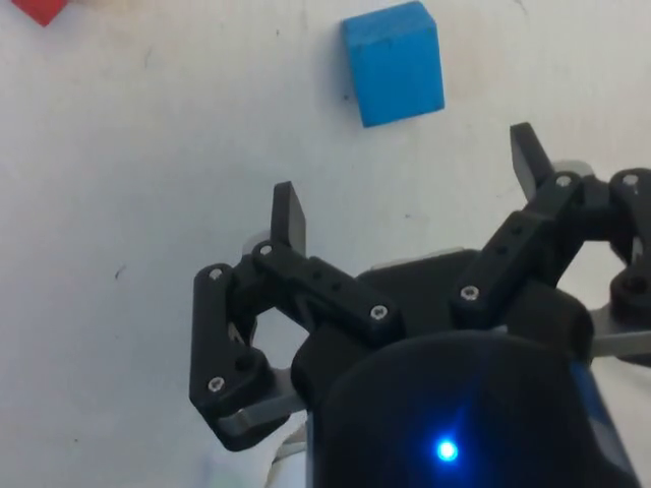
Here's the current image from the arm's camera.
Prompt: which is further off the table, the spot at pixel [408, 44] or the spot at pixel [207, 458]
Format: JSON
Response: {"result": "spot at pixel [408, 44]"}

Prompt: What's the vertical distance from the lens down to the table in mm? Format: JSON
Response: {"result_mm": 386}

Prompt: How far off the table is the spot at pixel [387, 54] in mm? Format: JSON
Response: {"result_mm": 51}

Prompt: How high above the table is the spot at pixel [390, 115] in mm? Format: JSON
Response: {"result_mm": 50}

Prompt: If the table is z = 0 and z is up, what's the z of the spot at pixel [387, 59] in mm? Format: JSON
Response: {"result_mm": 51}

